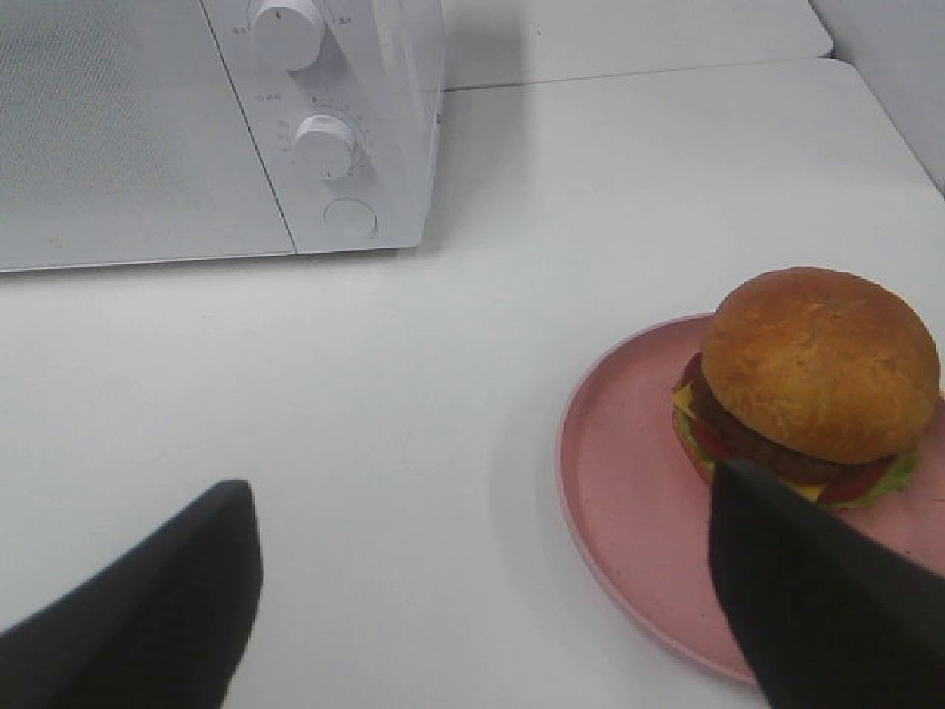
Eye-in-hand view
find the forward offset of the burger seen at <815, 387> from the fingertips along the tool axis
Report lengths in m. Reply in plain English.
The forward offset of the burger seen at <815, 387> from the gripper's fingertips along the tool axis is 0.194 metres.

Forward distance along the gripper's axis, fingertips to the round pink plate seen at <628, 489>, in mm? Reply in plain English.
For the fingertips to be even with the round pink plate seen at <628, 489>, the arm must advance 232 millimetres.

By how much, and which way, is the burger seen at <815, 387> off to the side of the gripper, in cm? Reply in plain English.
To line the gripper up with the burger seen at <815, 387>, it needs to move 15.6 centimetres right.

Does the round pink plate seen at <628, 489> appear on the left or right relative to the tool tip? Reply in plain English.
Relative to the gripper, the round pink plate seen at <628, 489> is on the right.

